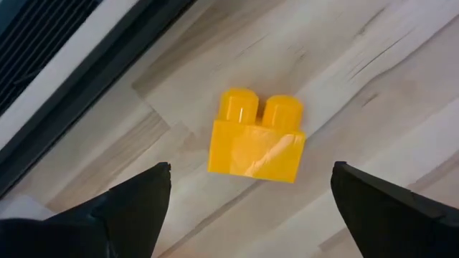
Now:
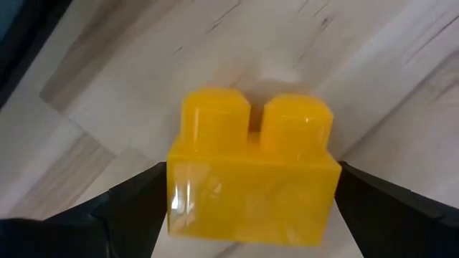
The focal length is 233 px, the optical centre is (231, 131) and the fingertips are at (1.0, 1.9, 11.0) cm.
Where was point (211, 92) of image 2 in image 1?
[238, 90]
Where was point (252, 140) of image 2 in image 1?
[258, 120]
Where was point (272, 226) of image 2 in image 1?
[267, 168]
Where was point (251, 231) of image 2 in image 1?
[255, 170]
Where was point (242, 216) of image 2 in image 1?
[251, 160]
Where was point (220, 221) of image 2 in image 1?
[238, 163]
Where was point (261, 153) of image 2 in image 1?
[263, 125]
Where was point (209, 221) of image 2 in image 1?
[231, 163]
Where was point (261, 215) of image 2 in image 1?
[262, 161]
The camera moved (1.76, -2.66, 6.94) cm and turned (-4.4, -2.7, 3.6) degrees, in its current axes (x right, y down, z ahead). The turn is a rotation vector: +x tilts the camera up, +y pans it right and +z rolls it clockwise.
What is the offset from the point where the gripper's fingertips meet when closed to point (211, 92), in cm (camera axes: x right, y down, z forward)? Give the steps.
In image 1: (238, 90)
Lens distortion: small
Corrected for the turn = (238, 90) rotated by (4.4, 2.7, -3.6) degrees = (246, 70)
Disparity in x = 246 - 211 = 35 px
Pixels from centre = 246 - 231 = 15 px
Depth = (focal length × move right - pixels from centre × move ahead) / disparity = (233 × 1.76 - 15 × 6.94) / 35 = (410.08 - 104.1) / 35 = 305.98 / 35 = 8.7 cm
Right of the camera = (x - centre x) × depth / focal length = (211 - 231) × 8.7 / 233 = -0.7 cm
Down from the camera = (y - centre y) × depth / focal length = (92 - 131) × 8.7 / 233 = -1.5 cm
Offset = (right, down, depth) - fingertips = (-0.7, -1.5, 8.7) - (1.0, 1.9, 11.0) = (-1.7, -3.4, -2.3) cm
Between the fingers? no
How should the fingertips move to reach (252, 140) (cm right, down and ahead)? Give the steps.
In image 1: (258, 120)
Lens distortion: small
Corrected for the turn = (258, 120) rotated by (4.4, 2.7, -3.6) degrees = (268, 100)
Disparity in y = 100 - 140 = -40 px
Pixels from centre = 100 - 131 = -31 px
Depth = (focal length × move down - pixels from centre × move ahead) / disparity = (233 × (-2.66) - (-31) × 6.94) / (-40) = (-619.78 - (-215.14)) / (-40) = -404.64 / (-40) = 10.1 cm
Right of the camera = (x - centre x) × depth / focal length = (252 - 231) × 10.1 / 233 = 0.9 cm
Down from the camera = (y - centre y) × depth / focal length = (140 - 131) × 10.1 / 233 = 0.4 cm
Offset = (right, down, depth) - fingertips = (0.9, 0.4, 10.1) - (1.0, 1.9, 11.0) = (-0.1, -1.5, -0.9) cm
Between the fingers? maybe
